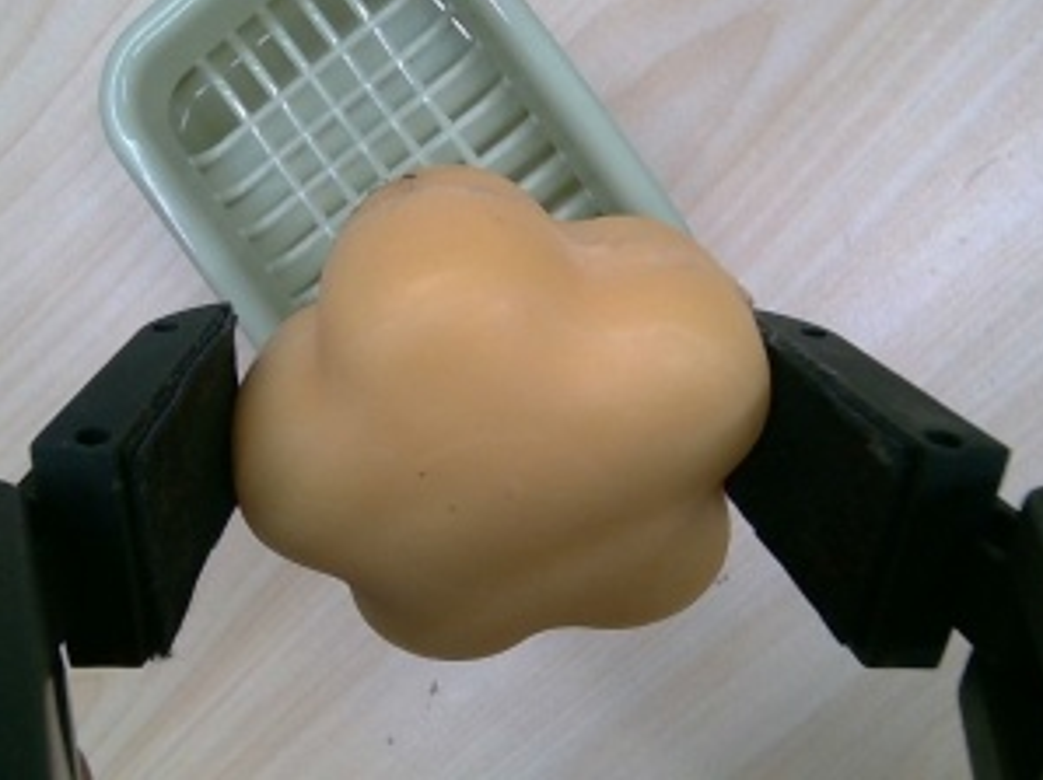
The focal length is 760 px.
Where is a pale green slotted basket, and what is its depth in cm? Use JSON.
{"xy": [341, 64], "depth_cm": 17.2}
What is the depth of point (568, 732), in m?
0.194
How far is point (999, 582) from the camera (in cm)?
6.8
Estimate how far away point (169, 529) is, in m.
0.076
